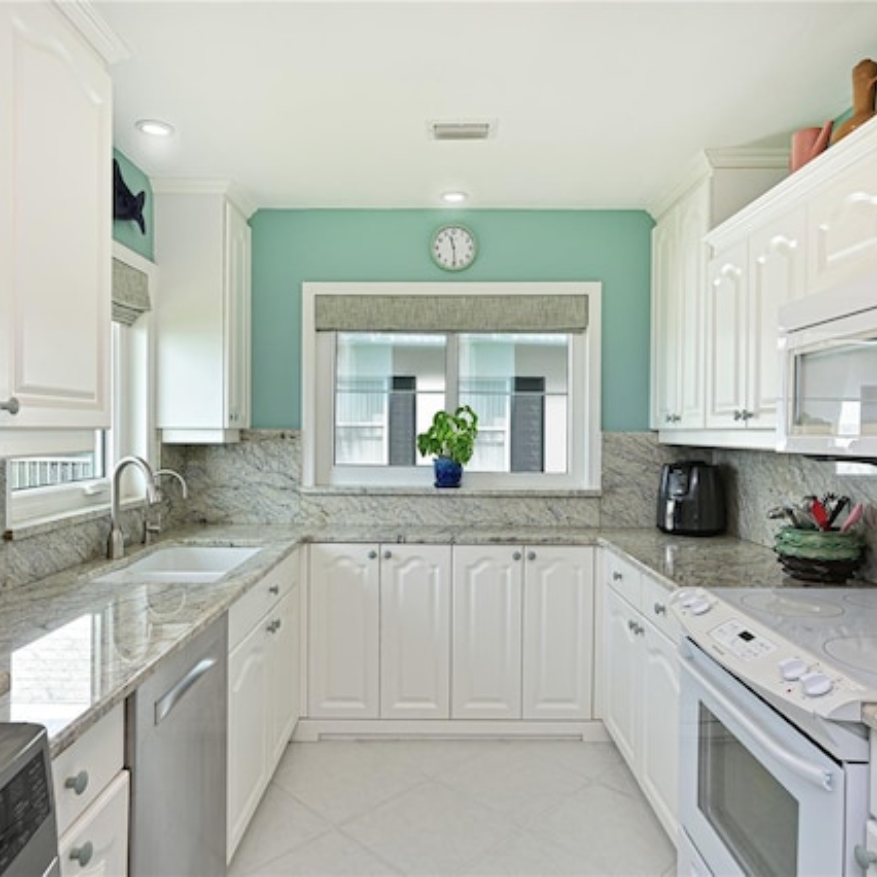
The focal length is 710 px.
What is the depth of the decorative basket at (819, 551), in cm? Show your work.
Opposite edges: (772, 550), (866, 557)
Real span ≈ 27.9 cm
Apparent span = √((866 − 772)² + (557 − 550)²) = 94 px
Depth = focal length × real span / apparent span = 710 × 27.9 / 94 = 210.7 cm
